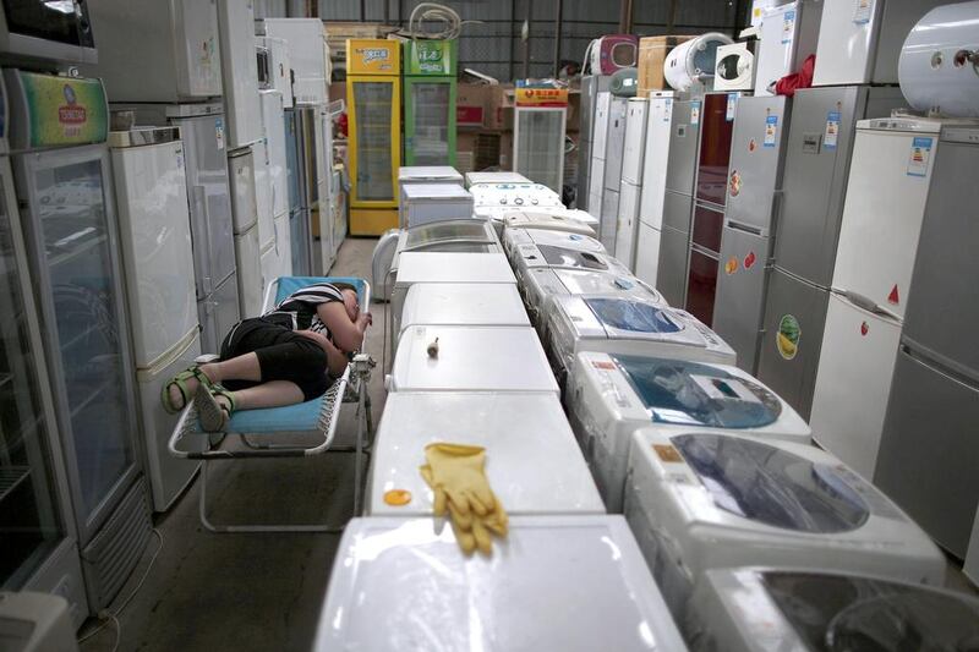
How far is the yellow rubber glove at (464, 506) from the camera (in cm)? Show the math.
Edge pixels: (446, 442), (486, 556)
Actual size ≈ 25.3 cm
Size in the image = sqrt((486 - 446)^2 + (556 - 442)^2) = 121 px
Focal length ≈ 710 px
Distance = focal length * actual size / size in the image = 710 * 25.3 / 121 = 148.5 cm
